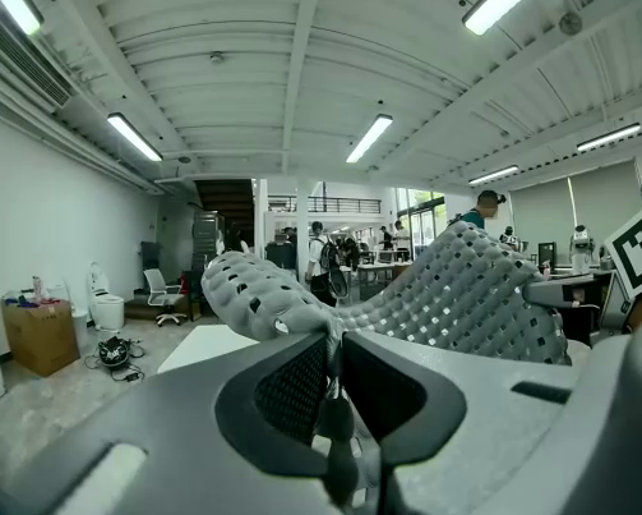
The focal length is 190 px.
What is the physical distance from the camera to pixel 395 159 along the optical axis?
2.883 meters

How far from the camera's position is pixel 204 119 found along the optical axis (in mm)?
1900

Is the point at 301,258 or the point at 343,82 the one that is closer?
the point at 343,82

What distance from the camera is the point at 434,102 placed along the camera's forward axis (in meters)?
1.608

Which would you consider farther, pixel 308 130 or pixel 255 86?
pixel 308 130

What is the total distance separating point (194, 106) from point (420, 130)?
2952 mm

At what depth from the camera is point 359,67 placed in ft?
4.152

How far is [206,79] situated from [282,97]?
2.724 feet

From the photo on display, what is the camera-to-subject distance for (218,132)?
2225 mm

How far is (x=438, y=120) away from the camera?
1814 mm

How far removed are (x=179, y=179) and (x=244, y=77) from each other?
2.524m

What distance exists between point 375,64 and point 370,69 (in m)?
0.076

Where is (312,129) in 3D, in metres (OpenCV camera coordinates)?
(-0.148, -1.771, 2.343)

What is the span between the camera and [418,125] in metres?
2.109

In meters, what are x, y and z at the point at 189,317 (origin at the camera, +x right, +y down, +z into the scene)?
(-2.243, 1.053, 2.939)

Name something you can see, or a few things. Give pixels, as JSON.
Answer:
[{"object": "mat", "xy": [466, 300]}]

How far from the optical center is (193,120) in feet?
6.159

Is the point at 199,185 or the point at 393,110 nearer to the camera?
the point at 393,110
